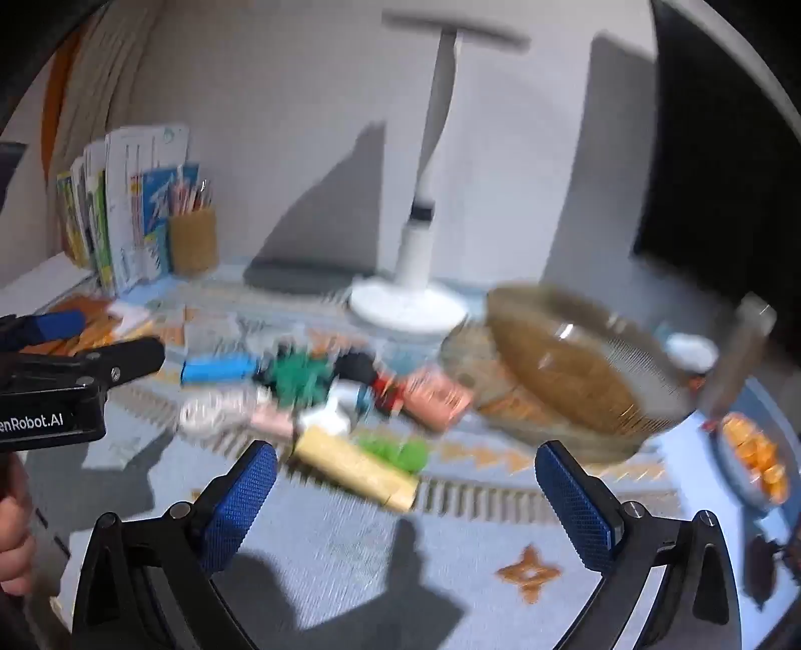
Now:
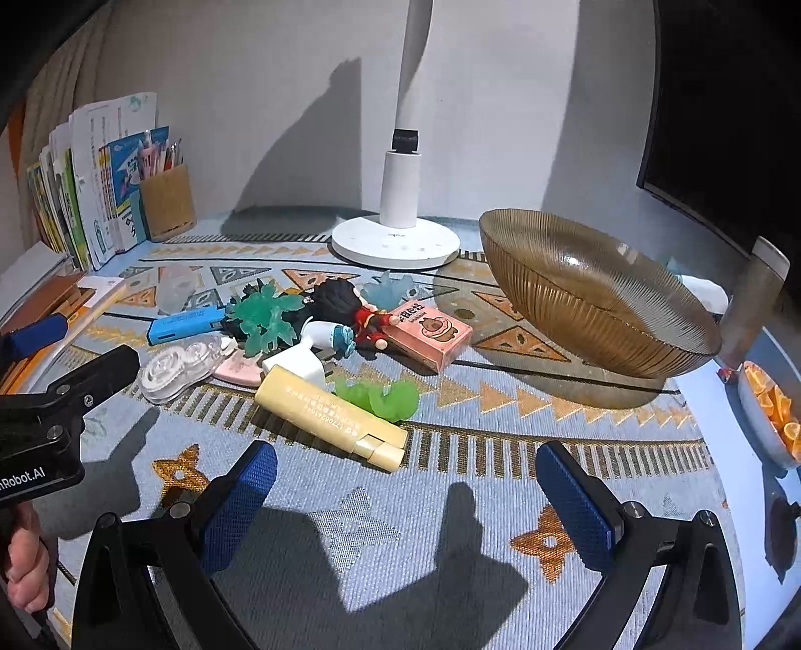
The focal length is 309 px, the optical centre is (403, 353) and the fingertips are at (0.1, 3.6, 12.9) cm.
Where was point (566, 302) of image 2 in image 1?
[559, 368]
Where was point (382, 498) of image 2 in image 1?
[395, 534]
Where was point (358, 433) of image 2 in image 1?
[376, 480]
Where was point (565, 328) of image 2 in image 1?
[557, 392]
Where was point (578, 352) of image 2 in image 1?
[567, 414]
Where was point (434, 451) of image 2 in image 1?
[438, 498]
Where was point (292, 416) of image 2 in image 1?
[320, 463]
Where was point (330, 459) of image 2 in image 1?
[352, 501]
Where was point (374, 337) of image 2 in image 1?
[392, 401]
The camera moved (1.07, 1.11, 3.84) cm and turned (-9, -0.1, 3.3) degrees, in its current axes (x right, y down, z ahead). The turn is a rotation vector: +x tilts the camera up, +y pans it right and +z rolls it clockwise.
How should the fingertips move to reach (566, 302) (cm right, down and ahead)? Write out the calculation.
In image 1: (559, 368)
Lens distortion: too large to triangulate
Depth ≈ 16.7 cm
Right of the camera ≈ 9.9 cm
Down from the camera ≈ -3.1 cm
From the fingertips = (right, down, depth) − fingertips = (9.9, -3.1, 16.7) − (0.1, 3.6, 12.9) = (9.8, -6.7, 3.8) cm
Is that point where the fingertips would close? no
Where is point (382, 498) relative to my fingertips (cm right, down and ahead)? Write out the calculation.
In image 1: (395, 534)
Lens distortion: too large to triangulate
Depth ≈ 13.9 cm
Right of the camera ≈ -1.0 cm
Down from the camera ≈ 7.1 cm
From the fingertips = (right, down, depth) − fingertips = (-1.0, 7.1, 13.9) − (0.1, 3.6, 12.9) = (-1.1, 3.5, 1.0) cm
Is that point where the fingertips would close? no
